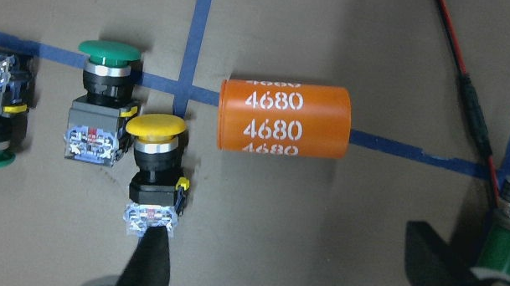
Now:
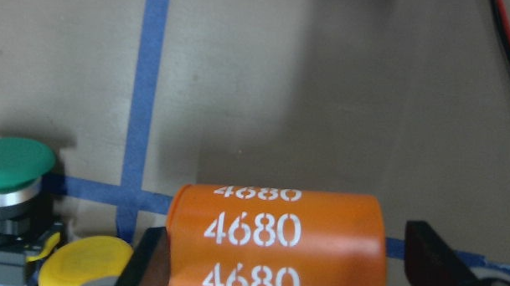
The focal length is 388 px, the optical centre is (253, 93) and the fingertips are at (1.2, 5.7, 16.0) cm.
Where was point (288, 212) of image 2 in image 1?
[294, 91]
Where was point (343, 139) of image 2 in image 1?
[328, 58]
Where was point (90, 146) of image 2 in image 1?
[161, 52]
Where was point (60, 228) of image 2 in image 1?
[137, 105]
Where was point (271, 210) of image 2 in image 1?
[284, 90]
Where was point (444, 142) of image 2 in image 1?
[395, 65]
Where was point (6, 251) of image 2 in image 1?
[108, 107]
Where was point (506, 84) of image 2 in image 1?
[438, 26]
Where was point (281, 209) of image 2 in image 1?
[290, 90]
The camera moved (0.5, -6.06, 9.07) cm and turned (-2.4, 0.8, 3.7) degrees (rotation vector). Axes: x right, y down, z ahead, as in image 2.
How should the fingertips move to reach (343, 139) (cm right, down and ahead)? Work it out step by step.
Match in image 1: (328, 58)
Lens distortion: small
With the camera's turn undone = (328, 58) rotated by (2.4, -0.8, -3.7) degrees = (320, 37)
Shift in y = 37 - 139 = -102 px
Pixels from centre = 37 - 93 = -56 px
Depth = (focal length * move down - pixels from centre * move ahead) / shift = (388 * (-6.06) - (-56) * 9.07) / (-102) = (-2351.28 - (-507.92)) / (-102) = -1843.36 / (-102) = 18.1 cm
Right of the camera = (x - centre x) * depth / focal length = (343 - 253) * 18.1 / 388 = 4.2 cm
Down from the camera = (y - centre y) * depth / focal length = (139 - 93) * 18.1 / 388 = 2.1 cm
Offset = (right, down, depth) - fingertips = (4.2, 2.1, 18.1) - (1.2, 5.7, 16.0) = (3.0, -3.6, 2.1) cm
Between the fingers? no
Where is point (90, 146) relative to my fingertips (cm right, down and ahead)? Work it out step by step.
Match in image 1: (161, 52)
Lens distortion: small
With the camera's turn undone = (161, 52) rotated by (2.4, -0.8, -3.7) degrees = (152, 42)
Shift in y = 42 - 146 = -104 px
Pixels from centre = 42 - 93 = -51 px
Depth = (focal length * move down - pixels from centre * move ahead) / shift = (388 * (-6.06) - (-51) * 9.07) / (-104) = (-2351.28 - (-462.57)) / (-104) = -1888.71 / (-104) = 18.2 cm
Right of the camera = (x - centre x) * depth / focal length = (90 - 253) * 18.2 / 388 = -7.6 cm
Down from the camera = (y - centre y) * depth / focal length = (146 - 93) * 18.2 / 388 = 2.5 cm
Offset = (right, down, depth) - fingertips = (-7.6, 2.5, 18.2) - (1.2, 5.7, 16.0) = (-8.8, -3.2, 2.2) cm
Between the fingers? no
